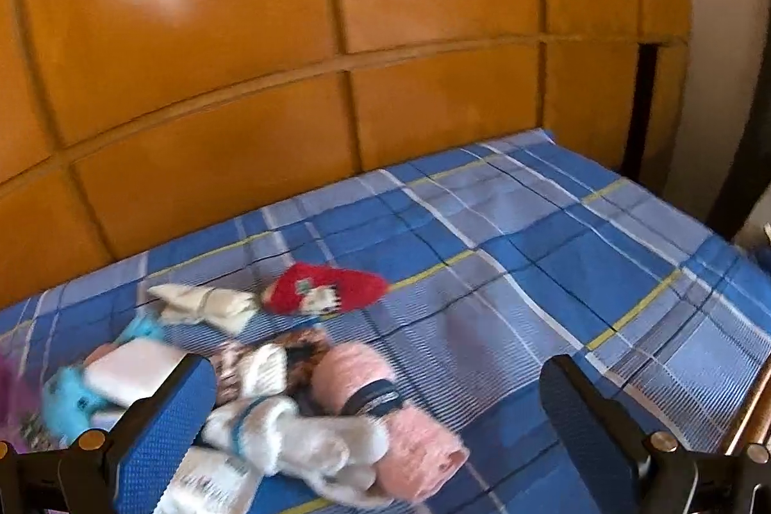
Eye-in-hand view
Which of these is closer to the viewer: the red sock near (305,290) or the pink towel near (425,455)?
The pink towel
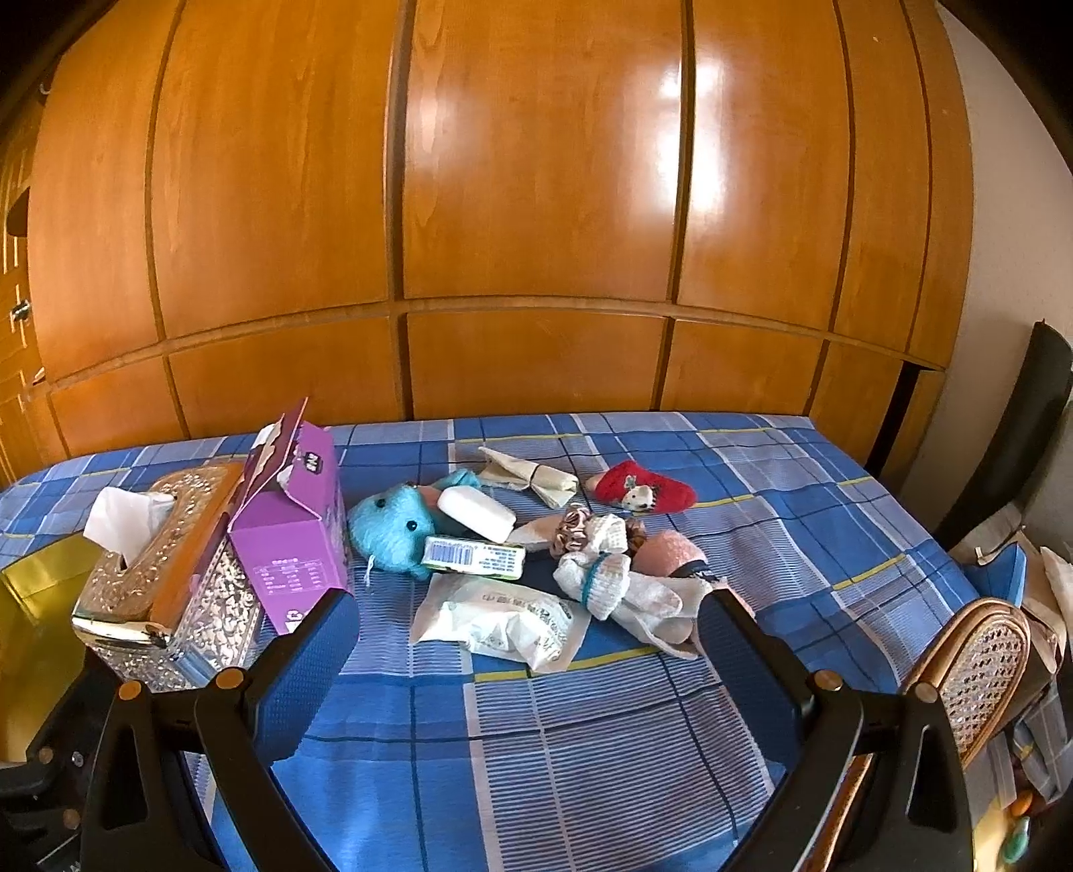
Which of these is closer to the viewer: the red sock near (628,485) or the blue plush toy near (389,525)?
The blue plush toy
